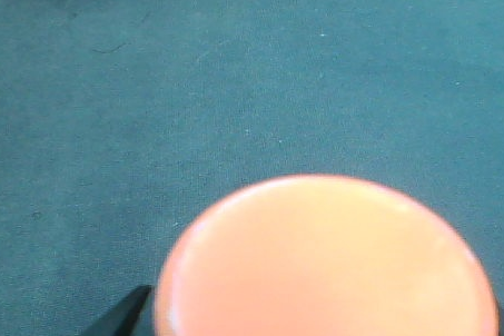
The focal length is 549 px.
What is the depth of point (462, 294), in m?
0.079
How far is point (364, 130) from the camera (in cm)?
58.0
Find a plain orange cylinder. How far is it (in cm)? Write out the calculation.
Location: (326, 304)
Opposite edges: (154, 314), (497, 314)
Apparent size = 497 - 154 = 343 px
Real size ≈ 4.8 cm
Distance = focal length × real size / apparent size = 549 × 4.8 / 343 = 7.7 cm
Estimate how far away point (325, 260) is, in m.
0.083
